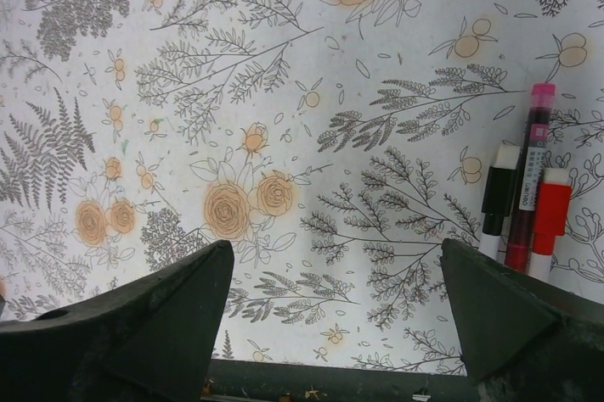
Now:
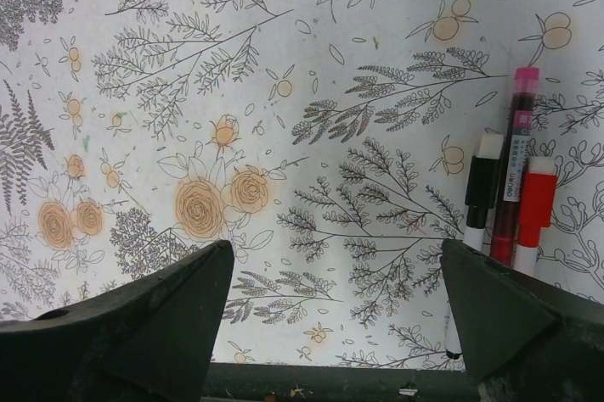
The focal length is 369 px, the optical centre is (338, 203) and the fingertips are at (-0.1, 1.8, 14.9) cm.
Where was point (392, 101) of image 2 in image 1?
[414, 113]
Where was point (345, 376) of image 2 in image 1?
[359, 378]
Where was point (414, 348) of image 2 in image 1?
[428, 353]
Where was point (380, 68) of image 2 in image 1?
[403, 82]
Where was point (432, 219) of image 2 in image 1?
[449, 226]
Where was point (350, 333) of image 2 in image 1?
[366, 335]
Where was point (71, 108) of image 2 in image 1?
[113, 114]
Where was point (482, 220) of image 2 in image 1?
[498, 228]
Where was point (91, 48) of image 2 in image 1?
[135, 60]
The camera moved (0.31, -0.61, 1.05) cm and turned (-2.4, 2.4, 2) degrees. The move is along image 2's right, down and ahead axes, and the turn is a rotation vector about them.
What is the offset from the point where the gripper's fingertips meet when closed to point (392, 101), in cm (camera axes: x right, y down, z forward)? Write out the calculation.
Match in image 1: (414, 113)
Lens distortion: small
With the camera's turn undone = (414, 113) rotated by (2.4, -2.4, -2) degrees = (395, 95)
Parallax in y = 95 - 101 = -6 px, too small to triangulate
Estimated depth ≈ 18.7 cm
Right of the camera = (x - centre x) · depth / focal length = (392 - 338) · 18.7 / 369 = 2.7 cm
Down from the camera = (y - centre y) · depth / focal length = (101 - 203) · 18.7 / 369 = -5.2 cm
Offset = (right, down, depth) - fingertips = (2.7, -5.2, 18.7) - (-0.1, 1.8, 14.9) = (2.8, -7.0, 3.8) cm
Is that point where the fingertips would close? no
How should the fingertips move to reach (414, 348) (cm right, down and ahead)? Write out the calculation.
Match in image 1: (428, 353)
Lens distortion: small
With the camera's turn undone = (428, 353) rotated by (2.4, -2.4, -2) degrees = (415, 331)
Parallax in y = 331 - 348 = -17 px
Pixels from centre = 331 - 203 = 128 px
Depth = (focal length · move down - pixels from centre · move ahead) / parallax = (369 · (-0.61) - 128 · 1.05) / (-17) = (-225.09 - 134.4) / (-17) = -359.49 / (-17) = 21.1 cm
Right of the camera = (x - centre x) · depth / focal length = (414 - 338) · 21.1 / 369 = 4.3 cm
Down from the camera = (y - centre y) · depth / focal length = (348 - 203) · 21.1 / 369 = 8.3 cm
Offset = (right, down, depth) - fingertips = (4.3, 8.3, 21.1) - (-0.1, 1.8, 14.9) = (4.4, 6.5, 6.2) cm
Is that point where the fingertips would close? no
